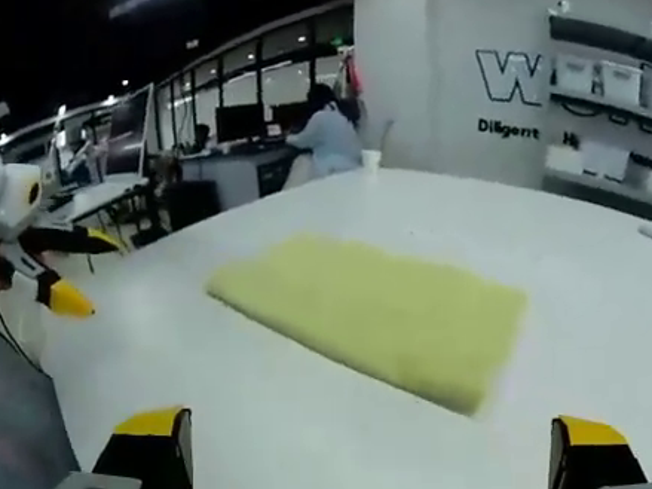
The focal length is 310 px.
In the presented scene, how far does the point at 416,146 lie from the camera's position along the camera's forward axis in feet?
8.094

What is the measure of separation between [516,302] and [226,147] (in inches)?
102.73

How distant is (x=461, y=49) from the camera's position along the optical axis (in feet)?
6.980

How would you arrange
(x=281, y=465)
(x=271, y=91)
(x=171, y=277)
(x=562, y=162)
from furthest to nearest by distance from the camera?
(x=271, y=91) > (x=562, y=162) > (x=171, y=277) > (x=281, y=465)

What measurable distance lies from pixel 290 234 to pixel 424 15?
249.4 centimetres

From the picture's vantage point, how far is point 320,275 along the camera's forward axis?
0.423m

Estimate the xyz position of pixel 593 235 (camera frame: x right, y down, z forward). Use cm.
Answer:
(58.0, -3.6, 50.6)

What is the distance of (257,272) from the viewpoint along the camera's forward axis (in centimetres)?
44.4

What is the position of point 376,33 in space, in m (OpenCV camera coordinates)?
(0.373, -1.874, 2.294)

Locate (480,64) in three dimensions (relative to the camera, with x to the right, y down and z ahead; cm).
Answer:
(121.8, -154.9, 208.6)

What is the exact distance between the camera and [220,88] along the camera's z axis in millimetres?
4655

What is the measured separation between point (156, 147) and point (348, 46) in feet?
14.374

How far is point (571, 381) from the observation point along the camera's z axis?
0.664 feet

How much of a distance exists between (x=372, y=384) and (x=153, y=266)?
0.459 meters

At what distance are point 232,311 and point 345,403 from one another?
19.6 centimetres

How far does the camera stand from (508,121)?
6.934 feet

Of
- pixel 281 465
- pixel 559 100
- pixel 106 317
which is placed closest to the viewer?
pixel 281 465

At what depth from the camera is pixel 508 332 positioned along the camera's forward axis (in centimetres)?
27.7

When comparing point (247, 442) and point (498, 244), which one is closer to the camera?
point (247, 442)

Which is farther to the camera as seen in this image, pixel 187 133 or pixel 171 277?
pixel 187 133

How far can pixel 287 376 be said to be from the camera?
0.870 feet

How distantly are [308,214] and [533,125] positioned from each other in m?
2.295

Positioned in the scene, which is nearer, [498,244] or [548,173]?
[498,244]
